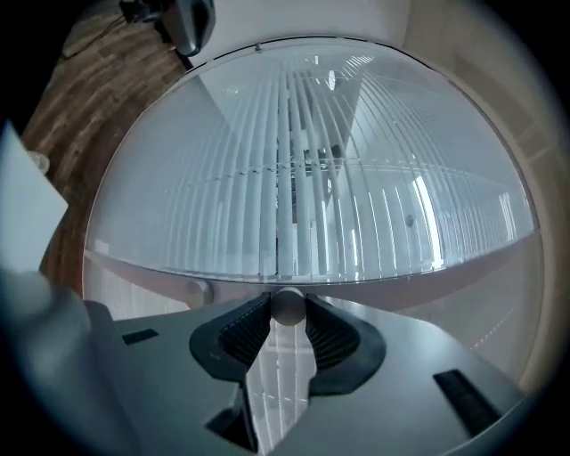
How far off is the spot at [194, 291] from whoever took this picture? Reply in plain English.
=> It's about 11.5 cm away.
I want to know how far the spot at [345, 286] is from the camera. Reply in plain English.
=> 10.6 cm from the camera.
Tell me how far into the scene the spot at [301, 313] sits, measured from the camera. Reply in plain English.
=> Depth: 10.4 cm.
